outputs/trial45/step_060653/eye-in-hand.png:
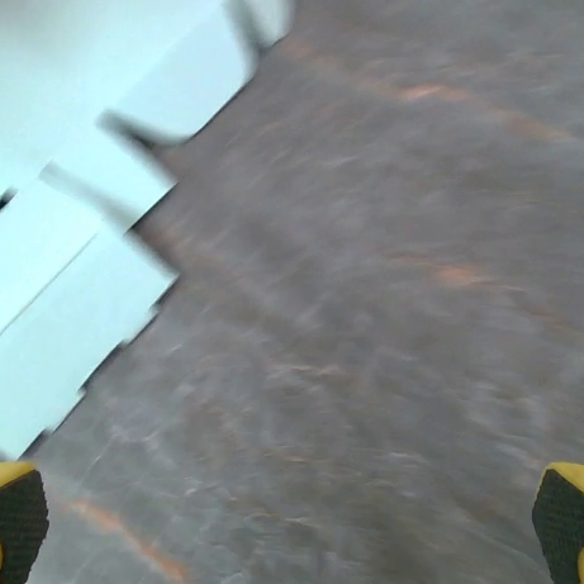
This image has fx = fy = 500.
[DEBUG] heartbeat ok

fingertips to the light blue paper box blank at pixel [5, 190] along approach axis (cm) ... 15.1
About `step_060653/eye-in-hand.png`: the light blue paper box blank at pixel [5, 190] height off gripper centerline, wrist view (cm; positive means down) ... -2.0
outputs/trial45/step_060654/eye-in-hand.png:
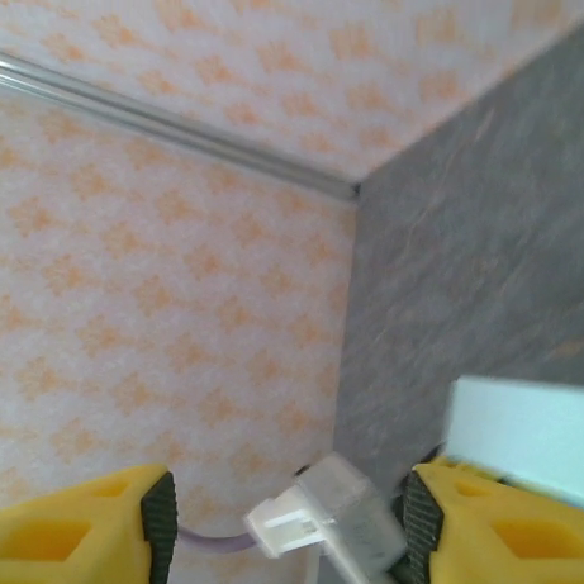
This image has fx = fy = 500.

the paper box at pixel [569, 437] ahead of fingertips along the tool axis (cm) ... 7.7
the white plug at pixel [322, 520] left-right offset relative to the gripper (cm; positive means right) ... 1.3
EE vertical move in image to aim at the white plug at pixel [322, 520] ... down
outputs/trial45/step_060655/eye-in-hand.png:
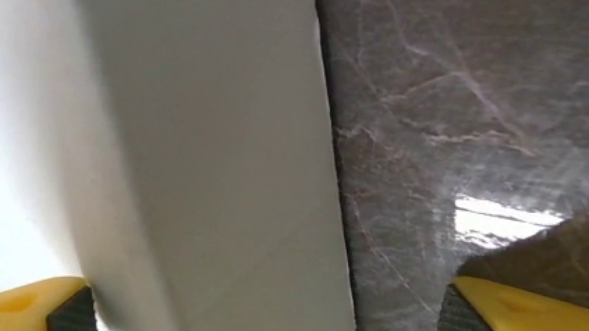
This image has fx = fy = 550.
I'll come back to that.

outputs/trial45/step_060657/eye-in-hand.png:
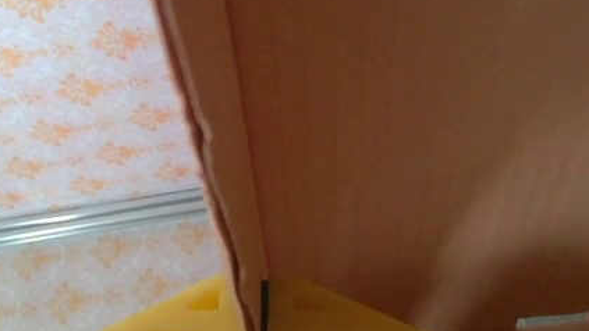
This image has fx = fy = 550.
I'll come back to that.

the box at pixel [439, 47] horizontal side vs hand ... right
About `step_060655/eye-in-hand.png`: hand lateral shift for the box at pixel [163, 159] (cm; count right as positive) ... -1.3
